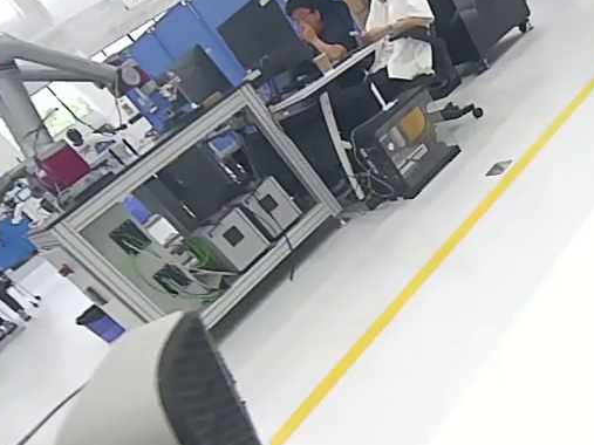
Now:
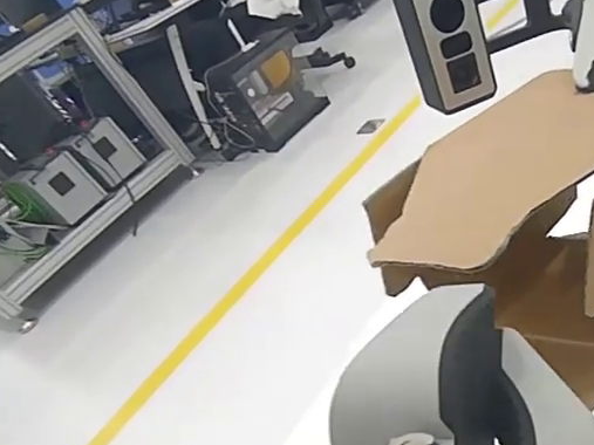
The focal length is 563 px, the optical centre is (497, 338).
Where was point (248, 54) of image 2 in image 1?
[389, 112]
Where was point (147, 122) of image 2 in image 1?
[302, 179]
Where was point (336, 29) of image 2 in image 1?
[465, 85]
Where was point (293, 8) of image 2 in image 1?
[427, 69]
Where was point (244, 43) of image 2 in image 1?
[385, 103]
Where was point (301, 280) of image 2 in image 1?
[438, 311]
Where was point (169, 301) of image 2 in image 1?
[320, 335]
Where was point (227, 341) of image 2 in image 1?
[371, 369]
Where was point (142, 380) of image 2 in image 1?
[297, 405]
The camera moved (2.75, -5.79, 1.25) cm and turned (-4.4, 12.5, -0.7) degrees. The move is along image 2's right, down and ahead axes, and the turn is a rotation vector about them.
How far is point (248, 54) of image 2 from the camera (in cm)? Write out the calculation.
Match in image 1: (389, 112)
Lens distortion: too large to triangulate
Depth by eye ≈ 264.6 cm
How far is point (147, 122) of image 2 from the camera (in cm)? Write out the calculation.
Match in image 1: (302, 179)
Lens distortion: too large to triangulate
Depth by eye ≈ 268.0 cm
